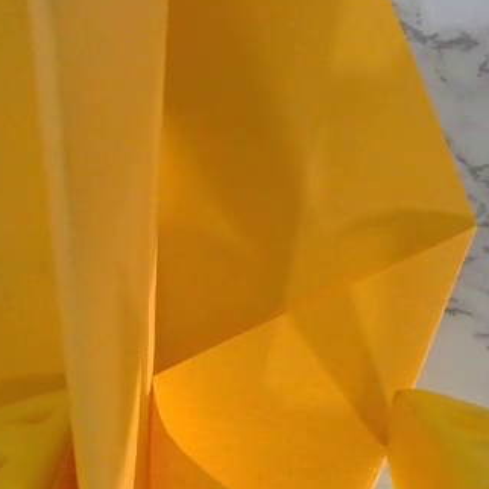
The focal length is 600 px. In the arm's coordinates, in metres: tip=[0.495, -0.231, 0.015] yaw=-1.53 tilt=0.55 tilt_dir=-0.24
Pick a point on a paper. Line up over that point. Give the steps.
Paper: at (35, 184)
Spot straight below the gripper: (250, 419)
Offset right in the image: about -0.034 m
Offset up in the image: about 0.036 m
Image right, in the arm's axes = (cos(yaw), sin(yaw)) = (cos(-1.53), sin(-1.53)) = (0.041, -0.999)
Image up, in the arm's axes = (-sin(yaw), cos(yaw)) = (0.999, 0.041)
Move = offset right * image right + offset up * image up = -0.034 * (0.041, -0.999) + 0.036 * (0.999, 0.041) = (0.035, 0.035) m
Goal = tip + move = (0.495, -0.231) + (0.035, 0.035) = (0.530, -0.196) m
Distance to move = sqrt(0.035^2 + 0.035^2) = 0.049 m
Lined up already (within 0.02 m)? 0.049 >= 0.02, so no
